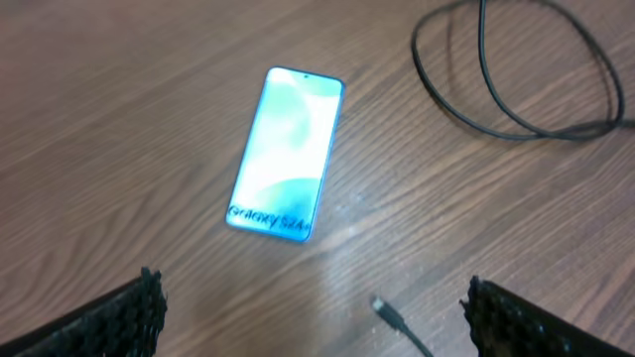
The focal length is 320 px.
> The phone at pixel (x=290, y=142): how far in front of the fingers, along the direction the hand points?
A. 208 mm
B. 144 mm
A
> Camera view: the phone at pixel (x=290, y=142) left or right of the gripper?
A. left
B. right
A
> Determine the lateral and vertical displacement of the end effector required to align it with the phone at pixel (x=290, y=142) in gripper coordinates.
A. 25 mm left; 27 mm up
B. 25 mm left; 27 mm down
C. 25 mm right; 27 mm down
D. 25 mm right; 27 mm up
B
